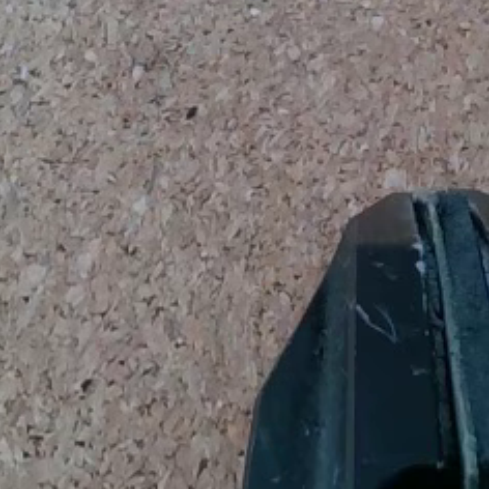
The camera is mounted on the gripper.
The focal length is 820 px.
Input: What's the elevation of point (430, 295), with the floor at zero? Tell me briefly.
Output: Its height is 2.9 centimeters.
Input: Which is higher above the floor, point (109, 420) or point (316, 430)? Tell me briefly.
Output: Point (316, 430) is higher.
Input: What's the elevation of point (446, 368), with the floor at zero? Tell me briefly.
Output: It's 3.4 centimeters up.
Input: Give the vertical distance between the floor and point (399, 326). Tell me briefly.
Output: Its height is 3.2 centimeters.
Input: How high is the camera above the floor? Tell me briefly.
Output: It's 9.9 centimeters up.
